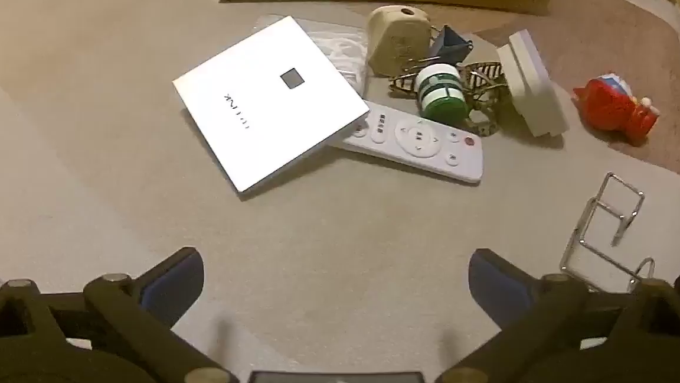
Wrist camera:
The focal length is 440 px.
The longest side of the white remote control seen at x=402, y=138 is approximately 8.4 cm.
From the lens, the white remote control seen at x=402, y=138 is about 26.5 cm away.
